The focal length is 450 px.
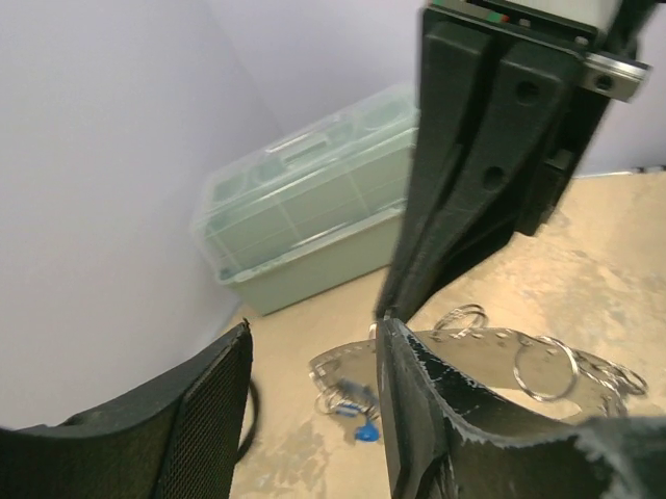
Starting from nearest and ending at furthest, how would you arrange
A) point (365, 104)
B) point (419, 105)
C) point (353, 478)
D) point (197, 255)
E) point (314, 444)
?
point (419, 105)
point (353, 478)
point (314, 444)
point (365, 104)
point (197, 255)

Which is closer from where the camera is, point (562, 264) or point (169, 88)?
point (562, 264)

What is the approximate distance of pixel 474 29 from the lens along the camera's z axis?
0.149 meters

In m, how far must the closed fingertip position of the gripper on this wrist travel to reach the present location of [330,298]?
0.601

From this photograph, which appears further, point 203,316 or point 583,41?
point 203,316

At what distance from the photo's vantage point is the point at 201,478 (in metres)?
0.087

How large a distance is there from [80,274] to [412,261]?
61.5cm

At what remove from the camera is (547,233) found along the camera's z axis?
0.649 m

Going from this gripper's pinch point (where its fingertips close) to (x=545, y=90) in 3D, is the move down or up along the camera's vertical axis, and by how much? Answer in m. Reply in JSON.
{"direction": "up", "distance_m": 0.076}

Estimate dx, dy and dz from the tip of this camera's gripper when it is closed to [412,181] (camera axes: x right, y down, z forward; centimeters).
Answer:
(3.6, -5.3, 3.2)

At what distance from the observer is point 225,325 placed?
83.7 centimetres

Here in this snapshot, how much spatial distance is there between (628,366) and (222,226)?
54.8 centimetres

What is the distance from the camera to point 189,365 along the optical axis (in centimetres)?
9.9

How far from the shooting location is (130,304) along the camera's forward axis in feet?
2.336

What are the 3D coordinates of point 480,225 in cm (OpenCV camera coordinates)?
(6.3, -1.0, 19.0)

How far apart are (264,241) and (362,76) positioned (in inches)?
14.49

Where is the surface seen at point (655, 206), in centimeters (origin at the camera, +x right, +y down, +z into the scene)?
(44.4, -6.0, 60.0)

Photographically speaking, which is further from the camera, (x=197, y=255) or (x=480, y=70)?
(x=197, y=255)

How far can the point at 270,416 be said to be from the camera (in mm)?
618

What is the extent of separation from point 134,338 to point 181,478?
2.323 feet

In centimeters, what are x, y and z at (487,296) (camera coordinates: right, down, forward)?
(21.4, 6.5, 61.2)

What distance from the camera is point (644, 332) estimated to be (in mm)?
480

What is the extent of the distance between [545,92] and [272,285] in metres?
0.619

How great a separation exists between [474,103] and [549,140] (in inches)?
1.22

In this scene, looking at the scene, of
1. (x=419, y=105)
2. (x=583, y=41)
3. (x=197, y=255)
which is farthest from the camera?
(x=197, y=255)

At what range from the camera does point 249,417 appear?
63.2cm

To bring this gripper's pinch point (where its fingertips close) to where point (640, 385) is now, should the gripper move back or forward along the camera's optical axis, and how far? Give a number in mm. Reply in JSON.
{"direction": "forward", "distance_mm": 291}
